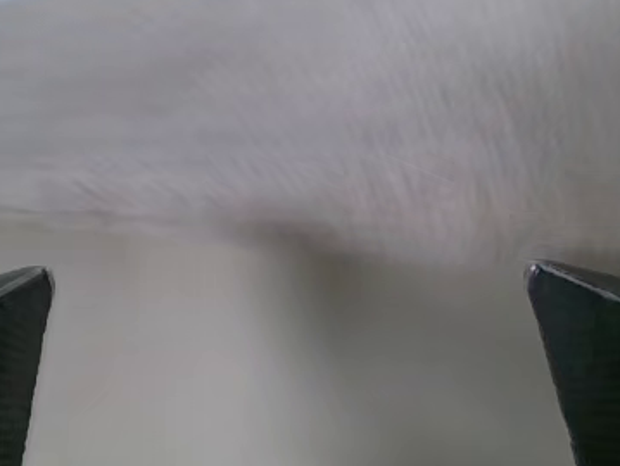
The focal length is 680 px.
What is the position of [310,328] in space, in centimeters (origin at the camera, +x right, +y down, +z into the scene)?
(0.0, 1.9, 13.8)

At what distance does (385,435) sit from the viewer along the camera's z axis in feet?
0.400

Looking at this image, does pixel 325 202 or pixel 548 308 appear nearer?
pixel 548 308

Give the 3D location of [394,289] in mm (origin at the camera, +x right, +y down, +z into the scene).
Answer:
(15, 10, 129)

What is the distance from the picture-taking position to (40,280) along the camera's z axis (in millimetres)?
92

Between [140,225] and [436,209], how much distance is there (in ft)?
0.251

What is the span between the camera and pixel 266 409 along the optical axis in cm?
13.8

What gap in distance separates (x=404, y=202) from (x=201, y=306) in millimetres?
52

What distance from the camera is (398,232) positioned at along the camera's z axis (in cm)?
13.2

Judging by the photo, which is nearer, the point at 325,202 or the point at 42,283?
the point at 42,283

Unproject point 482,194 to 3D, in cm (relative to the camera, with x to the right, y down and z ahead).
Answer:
(3.0, -0.7, 12.2)

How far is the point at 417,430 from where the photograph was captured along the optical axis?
0.388 ft

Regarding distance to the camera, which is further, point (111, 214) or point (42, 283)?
point (111, 214)

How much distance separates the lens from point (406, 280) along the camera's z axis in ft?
0.419

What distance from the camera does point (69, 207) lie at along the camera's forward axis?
18.5cm

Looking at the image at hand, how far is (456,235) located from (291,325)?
1.55 inches

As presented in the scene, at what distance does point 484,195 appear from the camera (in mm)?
122

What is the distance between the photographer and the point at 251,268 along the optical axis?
15.0 cm

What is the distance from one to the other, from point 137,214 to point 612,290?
117 millimetres

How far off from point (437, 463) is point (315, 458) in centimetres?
2.5

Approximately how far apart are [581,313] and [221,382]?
80 millimetres
